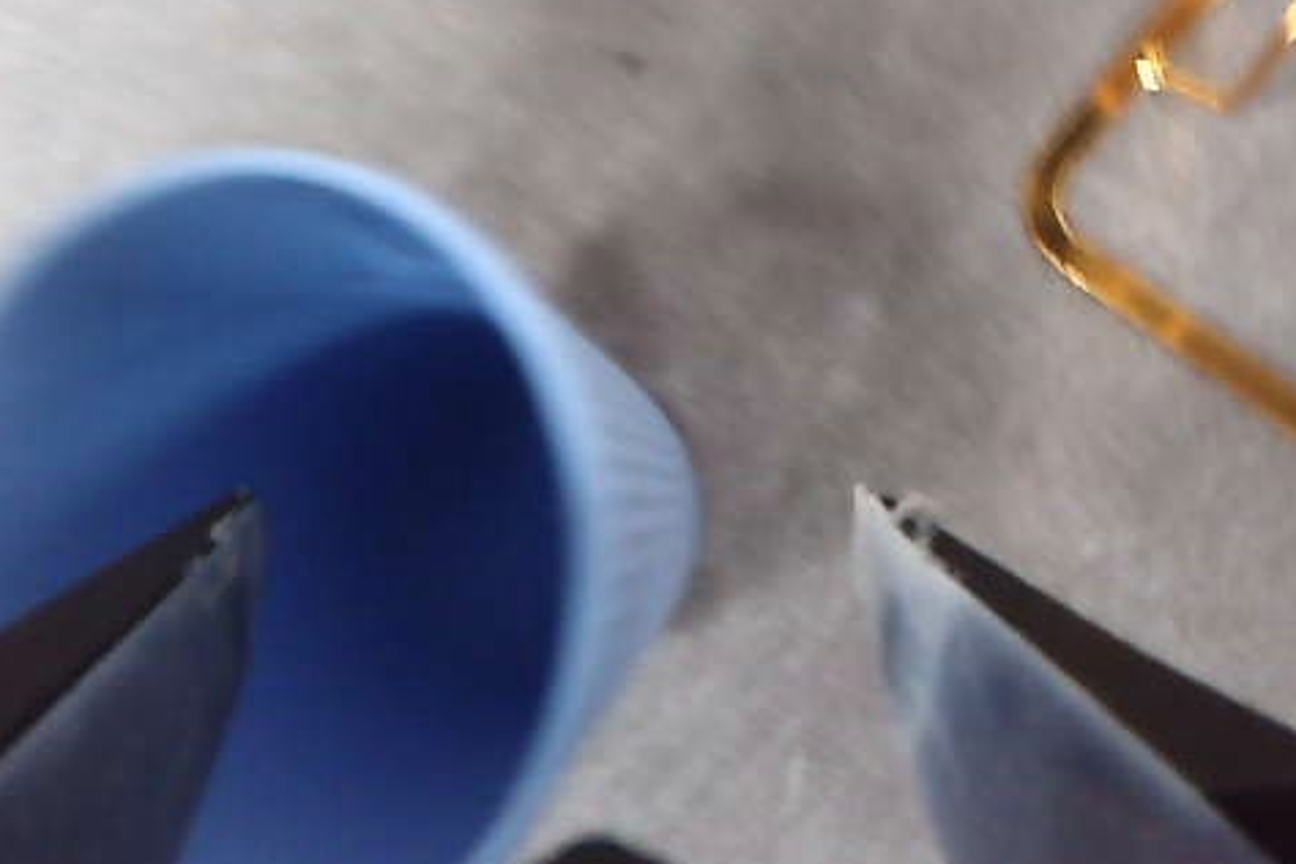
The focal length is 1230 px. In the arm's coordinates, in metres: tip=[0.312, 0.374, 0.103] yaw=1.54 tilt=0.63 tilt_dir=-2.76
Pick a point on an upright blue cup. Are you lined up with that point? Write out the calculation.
Upright blue cup: at (403, 553)
Going straight down, the gripper lands at: (653, 530)
Offset right in the picture ≈ -0.054 m
Offset up in the picture ≈ -0.004 m
Picture right, in the arm's axes = (cos(yaw), sin(yaw)) = (cos(1.54), sin(1.54)) = (0.031, 1.000)
Picture up, in the arm's axes = (-sin(yaw), cos(yaw)) = (-1.000, 0.031)
Move = offset right × picture right + offset up × picture up = -0.054 × (0.031, 1.000) + (-0.004) × (-1.000, 0.031) = (0.002, -0.054) m
Goal = tip + move = (0.312, 0.374) + (0.002, -0.054) = (0.314, 0.320) m
Distance to move = √(0.002² + (-0.054)²) = 0.054 m
Lined up (within 0.02 m)? 0.054 ≥ 0.02, so no
